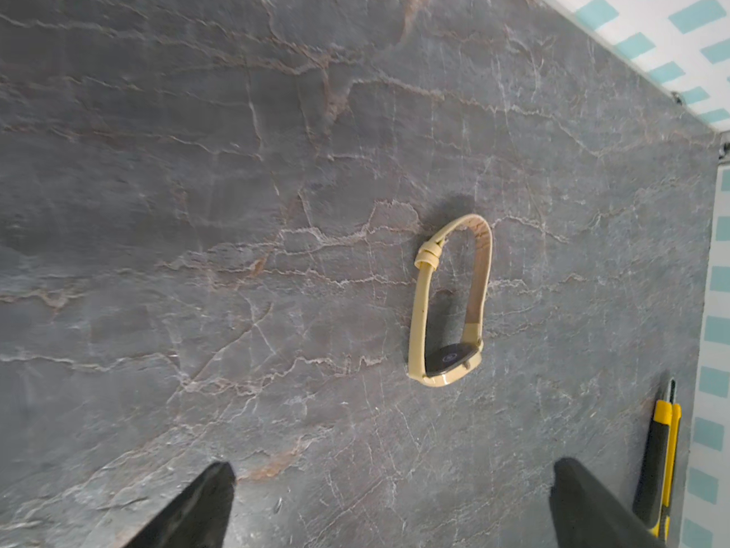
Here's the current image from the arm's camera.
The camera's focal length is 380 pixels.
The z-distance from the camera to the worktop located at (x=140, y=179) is 0.152 m.
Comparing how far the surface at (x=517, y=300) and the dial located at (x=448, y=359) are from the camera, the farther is the surface at (x=517, y=300).
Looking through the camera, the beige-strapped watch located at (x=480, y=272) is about 0.214 m away.
